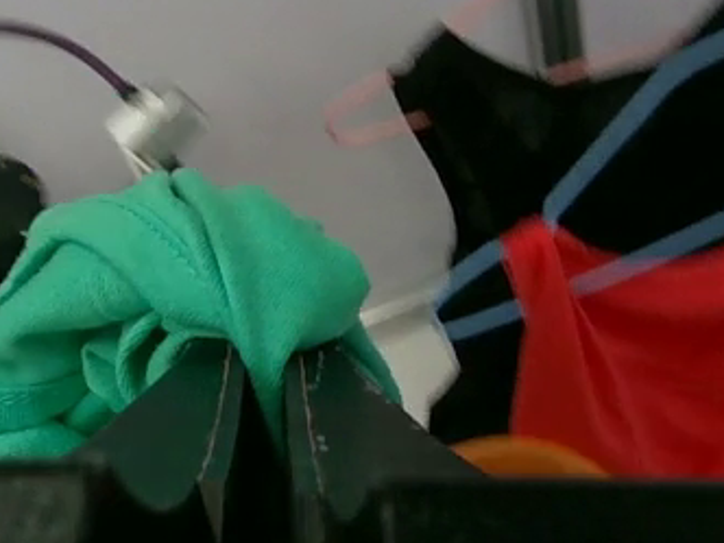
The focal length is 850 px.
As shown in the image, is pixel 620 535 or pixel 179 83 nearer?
pixel 620 535

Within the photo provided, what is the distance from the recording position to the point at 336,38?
75.9cm

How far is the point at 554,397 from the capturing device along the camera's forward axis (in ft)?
1.68

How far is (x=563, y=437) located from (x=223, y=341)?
460 millimetres

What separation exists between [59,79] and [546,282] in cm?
47.5

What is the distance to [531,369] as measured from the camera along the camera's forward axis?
19.72 inches

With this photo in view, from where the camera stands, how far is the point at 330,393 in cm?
9.8

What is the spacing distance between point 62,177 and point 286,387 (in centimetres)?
73.3

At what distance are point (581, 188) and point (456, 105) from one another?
0.13 m

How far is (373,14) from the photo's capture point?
754 millimetres

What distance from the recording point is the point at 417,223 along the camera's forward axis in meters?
0.93

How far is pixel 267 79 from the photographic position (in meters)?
0.77

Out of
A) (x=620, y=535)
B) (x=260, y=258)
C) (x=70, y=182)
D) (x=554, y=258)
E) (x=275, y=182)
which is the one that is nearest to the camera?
(x=620, y=535)

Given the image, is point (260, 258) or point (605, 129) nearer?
point (260, 258)

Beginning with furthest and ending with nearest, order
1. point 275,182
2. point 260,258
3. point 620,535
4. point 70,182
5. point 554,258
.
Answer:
point 275,182 > point 70,182 > point 554,258 > point 260,258 > point 620,535

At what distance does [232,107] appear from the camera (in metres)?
0.78

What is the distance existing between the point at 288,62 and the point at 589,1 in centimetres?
29.5

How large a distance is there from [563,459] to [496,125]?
23.4 cm

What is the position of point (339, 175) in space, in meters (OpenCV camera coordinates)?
(-0.024, -0.098, 0.858)

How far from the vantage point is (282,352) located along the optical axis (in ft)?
0.36

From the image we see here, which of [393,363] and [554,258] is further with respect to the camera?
[393,363]

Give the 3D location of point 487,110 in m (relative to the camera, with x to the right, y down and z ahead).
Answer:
(0.088, -0.115, 0.611)

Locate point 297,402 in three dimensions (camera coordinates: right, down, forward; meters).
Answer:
(-0.007, 0.015, 0.096)
